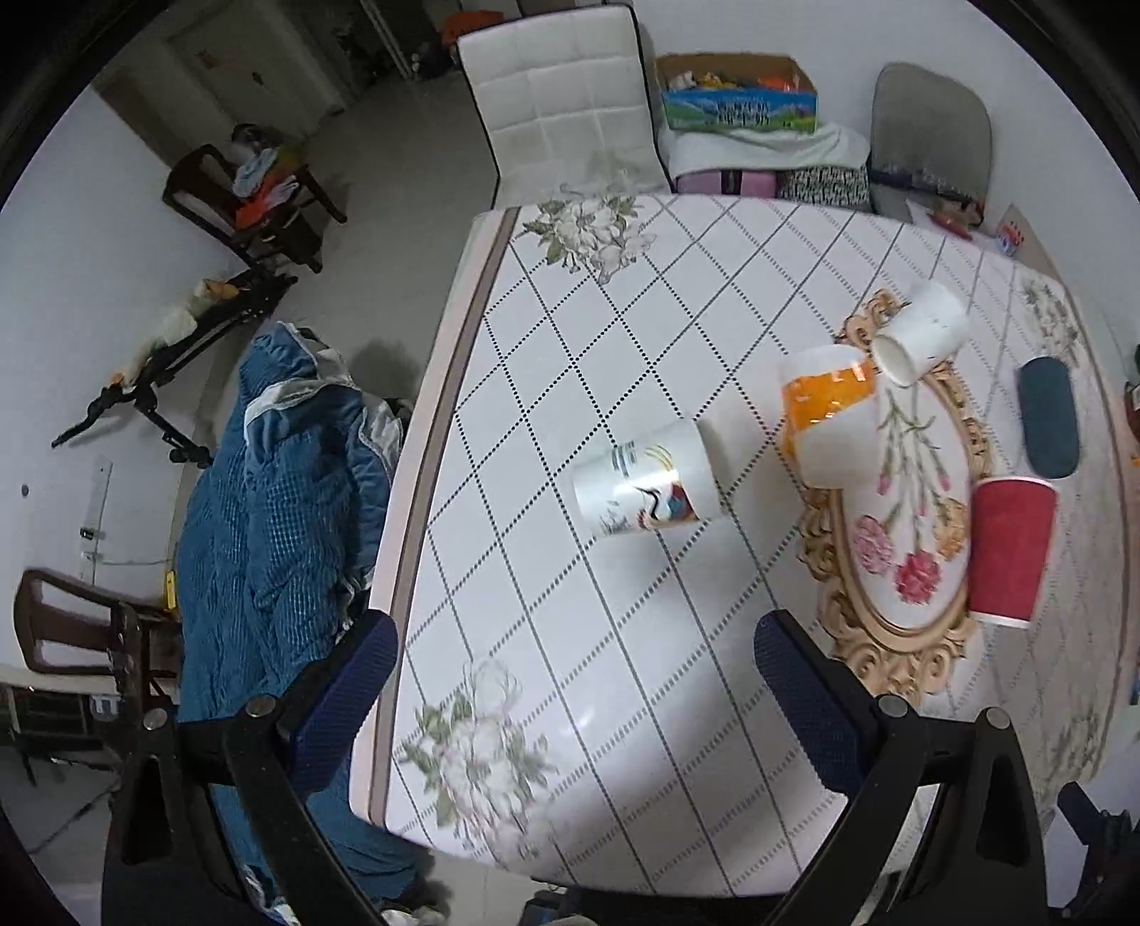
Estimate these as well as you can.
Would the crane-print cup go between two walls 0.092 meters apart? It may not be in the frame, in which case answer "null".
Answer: Yes.
